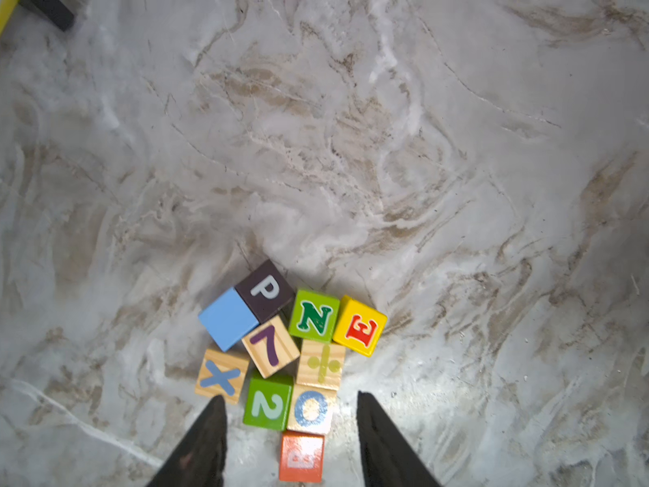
which farther the spot at (x=97, y=74) or the spot at (x=501, y=206): the spot at (x=501, y=206)
straight-line distance the spot at (x=501, y=206) to the spot at (x=331, y=245): 13.2 cm
the spot at (x=445, y=156) observed depth: 21.6 cm
